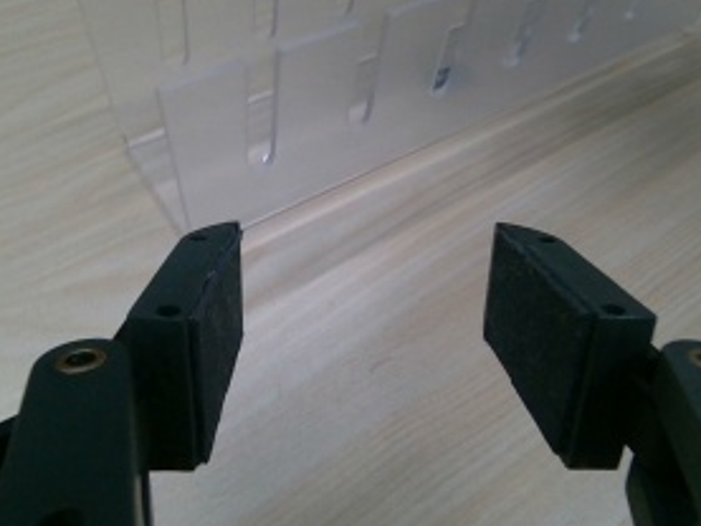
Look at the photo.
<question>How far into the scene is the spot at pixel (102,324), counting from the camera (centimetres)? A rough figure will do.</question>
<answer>Maybe 17 cm.</answer>
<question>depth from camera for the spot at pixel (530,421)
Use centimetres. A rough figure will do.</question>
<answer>The spot at pixel (530,421) sits about 17 cm away.</answer>
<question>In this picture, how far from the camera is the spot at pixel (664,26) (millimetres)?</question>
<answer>Estimated at 287 mm.</answer>
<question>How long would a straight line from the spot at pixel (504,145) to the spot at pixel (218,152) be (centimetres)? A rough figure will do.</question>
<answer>My estimate is 13 cm.</answer>
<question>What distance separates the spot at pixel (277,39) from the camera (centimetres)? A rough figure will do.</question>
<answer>I'd say 23 cm.</answer>
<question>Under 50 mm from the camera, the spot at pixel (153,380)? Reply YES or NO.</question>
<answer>NO</answer>
